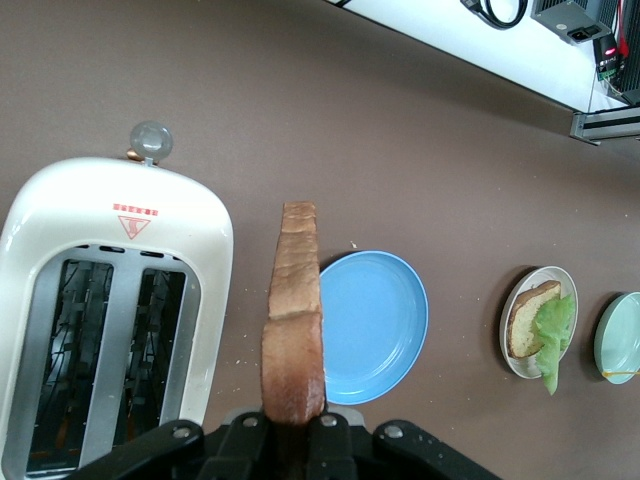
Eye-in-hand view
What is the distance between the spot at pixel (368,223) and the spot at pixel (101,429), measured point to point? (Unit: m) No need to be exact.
0.35 m

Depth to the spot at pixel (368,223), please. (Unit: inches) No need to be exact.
19 in

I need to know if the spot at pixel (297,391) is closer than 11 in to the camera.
Yes

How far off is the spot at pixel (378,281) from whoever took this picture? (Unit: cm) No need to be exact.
50 cm

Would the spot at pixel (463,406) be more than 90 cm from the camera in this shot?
No

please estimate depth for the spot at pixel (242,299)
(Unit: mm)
431 mm

